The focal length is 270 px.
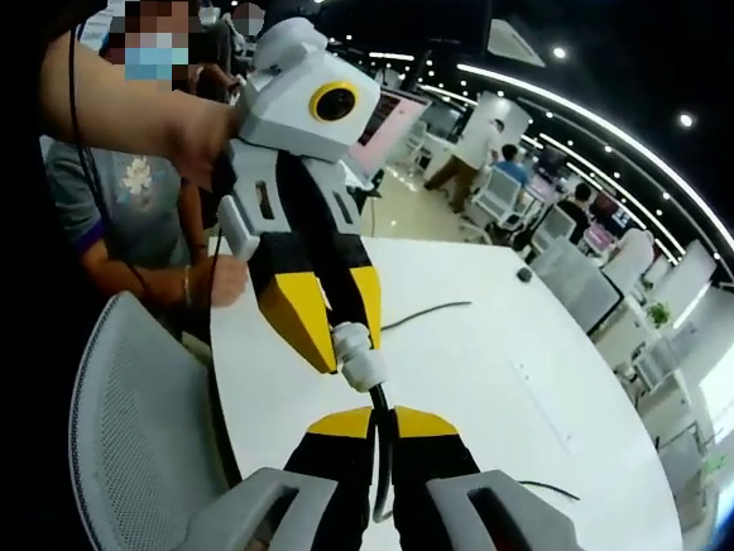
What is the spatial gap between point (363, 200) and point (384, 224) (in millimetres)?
1666

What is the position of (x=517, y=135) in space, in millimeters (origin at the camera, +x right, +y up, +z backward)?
(2912, 2743, -4086)

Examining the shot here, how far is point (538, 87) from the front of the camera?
2.839 m

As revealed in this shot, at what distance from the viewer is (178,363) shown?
273 mm

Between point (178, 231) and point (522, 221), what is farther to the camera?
point (522, 221)

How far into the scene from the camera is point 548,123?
12.417 ft

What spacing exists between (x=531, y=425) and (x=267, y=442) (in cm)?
50.2

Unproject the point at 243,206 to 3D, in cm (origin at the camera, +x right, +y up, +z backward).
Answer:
(-5.8, 3.2, -11.3)

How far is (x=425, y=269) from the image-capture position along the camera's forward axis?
70.6cm

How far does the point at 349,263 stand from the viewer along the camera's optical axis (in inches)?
5.68

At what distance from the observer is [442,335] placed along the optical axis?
21.15 inches

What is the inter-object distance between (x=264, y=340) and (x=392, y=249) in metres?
0.441

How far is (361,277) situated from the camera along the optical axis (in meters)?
0.145

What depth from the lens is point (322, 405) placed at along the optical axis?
34.4 cm

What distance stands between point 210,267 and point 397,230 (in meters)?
2.129

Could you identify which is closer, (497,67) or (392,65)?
(497,67)

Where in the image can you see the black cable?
(383, 426)

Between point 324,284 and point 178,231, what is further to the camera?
point 178,231
